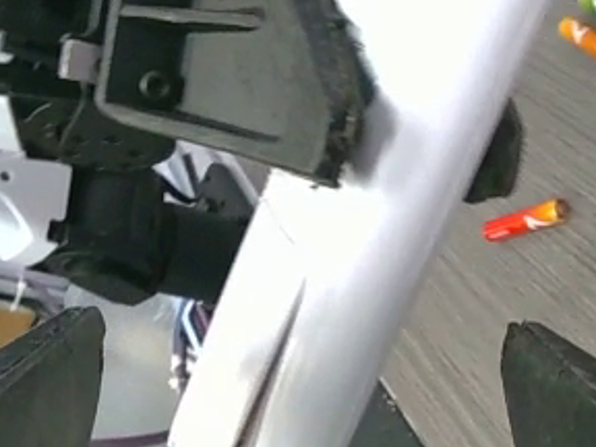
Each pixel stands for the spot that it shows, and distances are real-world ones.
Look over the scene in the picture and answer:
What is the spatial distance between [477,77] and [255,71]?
4.3 centimetres

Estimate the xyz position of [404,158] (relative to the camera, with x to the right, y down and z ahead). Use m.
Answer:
(0.016, -0.010, 0.124)

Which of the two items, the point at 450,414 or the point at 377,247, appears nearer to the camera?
the point at 377,247

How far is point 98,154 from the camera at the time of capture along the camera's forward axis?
0.33 meters

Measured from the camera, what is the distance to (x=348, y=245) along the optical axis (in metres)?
0.13

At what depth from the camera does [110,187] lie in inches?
18.76

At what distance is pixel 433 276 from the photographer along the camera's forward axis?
1.351 ft

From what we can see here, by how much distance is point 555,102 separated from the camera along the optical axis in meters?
0.37

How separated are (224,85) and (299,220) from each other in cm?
3.2

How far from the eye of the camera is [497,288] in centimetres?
37.5

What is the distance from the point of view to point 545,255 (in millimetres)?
356

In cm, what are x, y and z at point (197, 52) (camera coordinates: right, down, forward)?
(-2.1, -3.6, 17.1)

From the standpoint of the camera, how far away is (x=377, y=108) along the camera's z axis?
0.12 m

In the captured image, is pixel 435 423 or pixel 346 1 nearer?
pixel 346 1

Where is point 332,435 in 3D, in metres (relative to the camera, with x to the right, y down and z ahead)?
(0.006, 0.040, 0.152)

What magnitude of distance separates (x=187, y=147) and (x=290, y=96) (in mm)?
581

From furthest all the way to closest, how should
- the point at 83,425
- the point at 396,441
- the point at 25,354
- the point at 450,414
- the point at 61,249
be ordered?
1. the point at 61,249
2. the point at 396,441
3. the point at 450,414
4. the point at 83,425
5. the point at 25,354

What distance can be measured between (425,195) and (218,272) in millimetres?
417

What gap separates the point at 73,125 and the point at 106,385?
1.547ft

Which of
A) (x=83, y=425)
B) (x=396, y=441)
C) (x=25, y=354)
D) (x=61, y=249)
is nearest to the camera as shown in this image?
(x=25, y=354)

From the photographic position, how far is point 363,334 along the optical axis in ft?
0.46

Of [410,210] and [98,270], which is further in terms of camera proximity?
[98,270]

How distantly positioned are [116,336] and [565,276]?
492mm
